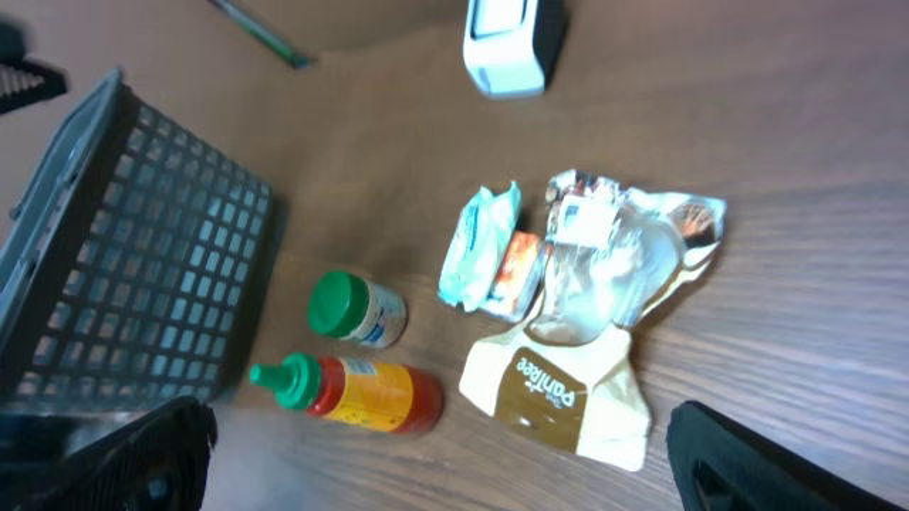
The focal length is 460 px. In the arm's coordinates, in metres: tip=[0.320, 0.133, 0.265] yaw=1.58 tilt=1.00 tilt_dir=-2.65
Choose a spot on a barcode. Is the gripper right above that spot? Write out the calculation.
Barcode: at (358, 366)
Spot straight below the gripper: (700, 446)
Error right in the image ≈ -0.221 m
Error up in the image ≈ 0.059 m
Image right, in the arm's axes = (cos(yaw), sin(yaw)) = (cos(1.58), sin(1.58)) = (-0.009, 1.000)
Image up, in the arm's axes = (-sin(yaw), cos(yaw)) = (-1.000, -0.009)
Move = error right × image right + error up × image up = -0.221 × (-0.009, 1.000) + 0.059 × (-1.000, -0.009) = (-0.057, -0.222) m
Target = tip + move = (0.320, 0.133) + (-0.057, -0.222) = (0.263, -0.089) m
Length of the move = √((-0.057)² + (-0.222)²) = 0.229 m
Lined up (within 0.02 m)? 0.229 ≥ 0.02, so no
